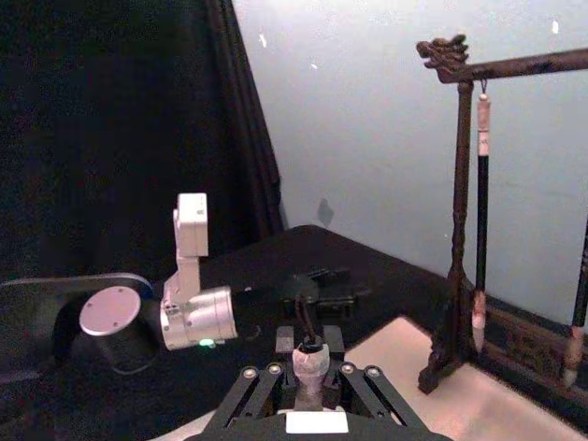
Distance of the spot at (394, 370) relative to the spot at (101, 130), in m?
0.767 m
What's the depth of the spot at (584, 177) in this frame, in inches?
16.1 in
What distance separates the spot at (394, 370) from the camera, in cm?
45.8 cm
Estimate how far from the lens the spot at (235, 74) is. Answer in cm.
92.4 cm
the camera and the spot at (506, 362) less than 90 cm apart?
yes
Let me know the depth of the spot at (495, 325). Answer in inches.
16.5 in
